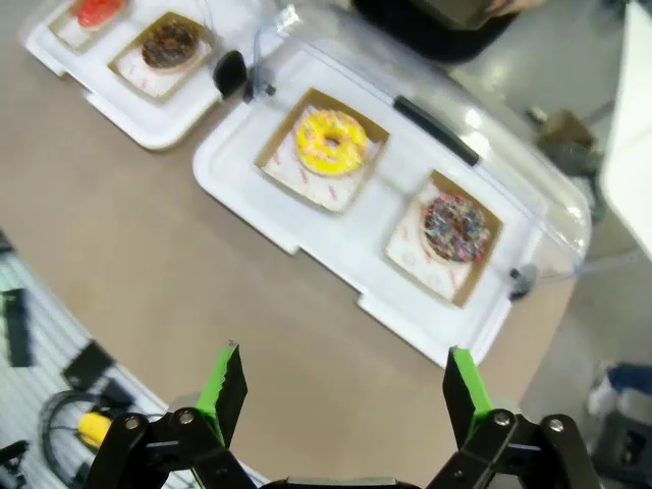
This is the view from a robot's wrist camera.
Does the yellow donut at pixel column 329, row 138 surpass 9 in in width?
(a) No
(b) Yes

a

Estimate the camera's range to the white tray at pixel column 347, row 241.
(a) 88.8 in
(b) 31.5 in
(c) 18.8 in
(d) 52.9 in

c

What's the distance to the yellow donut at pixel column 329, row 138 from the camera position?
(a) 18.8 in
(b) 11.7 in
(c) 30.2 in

a

